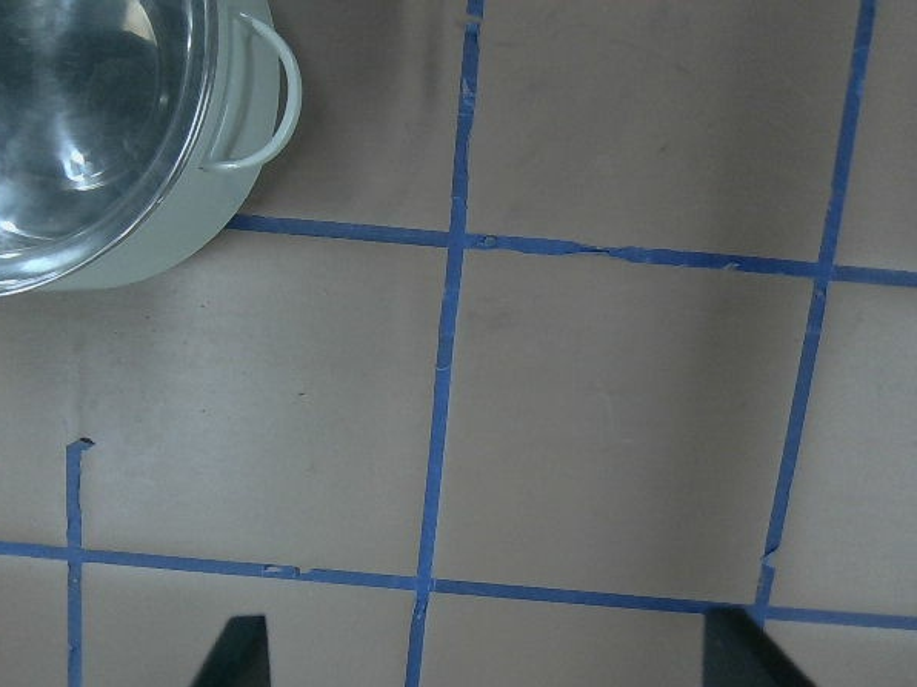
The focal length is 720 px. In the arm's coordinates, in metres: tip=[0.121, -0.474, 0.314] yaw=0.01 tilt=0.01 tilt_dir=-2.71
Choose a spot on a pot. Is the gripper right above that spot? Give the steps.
Pot: at (105, 131)
Where the gripper would land: (453, 400)
Offset right in the image ≈ -0.194 m
Offset up in the image ≈ 0.167 m
Image right, in the arm's axes = (cos(yaw), sin(yaw)) = (cos(0.01), sin(0.01)) = (1.000, 0.010)
Image up, in the arm's axes = (-sin(yaw), cos(yaw)) = (-0.010, 1.000)
Move = offset right · image right + offset up · image up = -0.194 · (1.000, 0.010) + 0.167 · (-0.010, 1.000) = (-0.196, 0.165) m
New position = tip + move = (0.121, -0.474) + (-0.196, 0.165) = (-0.075, -0.309) m
Distance to move = √((-0.196)² + 0.165²) = 0.256 m
Lined up (within 0.02 m)? 0.256 ≥ 0.02, so no
